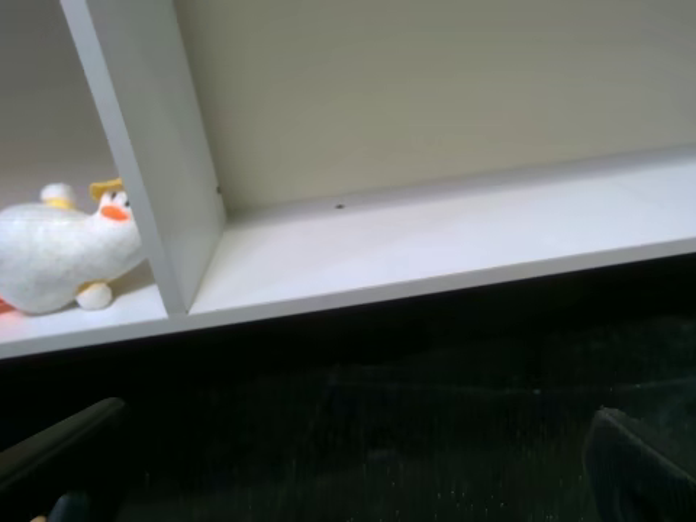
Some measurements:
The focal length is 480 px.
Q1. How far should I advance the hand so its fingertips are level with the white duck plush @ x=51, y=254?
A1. ~0.19 metres.

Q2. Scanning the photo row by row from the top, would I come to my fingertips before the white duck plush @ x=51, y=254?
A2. No.

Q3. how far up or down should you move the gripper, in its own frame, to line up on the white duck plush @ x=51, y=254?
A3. 0.06 metres down.

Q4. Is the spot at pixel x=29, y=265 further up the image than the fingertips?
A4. Yes.

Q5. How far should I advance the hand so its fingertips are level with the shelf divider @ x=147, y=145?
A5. ~0.20 metres.

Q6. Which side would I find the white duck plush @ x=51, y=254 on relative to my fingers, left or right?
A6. Left.

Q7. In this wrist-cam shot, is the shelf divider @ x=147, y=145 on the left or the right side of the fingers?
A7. Left.

